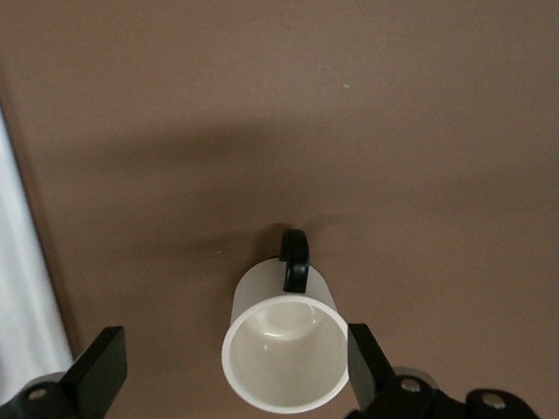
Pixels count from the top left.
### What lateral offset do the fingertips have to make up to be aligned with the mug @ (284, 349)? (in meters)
0.035 meters to the right

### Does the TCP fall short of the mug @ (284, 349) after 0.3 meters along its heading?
no

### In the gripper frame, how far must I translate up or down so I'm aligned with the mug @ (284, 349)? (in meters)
0.109 meters down

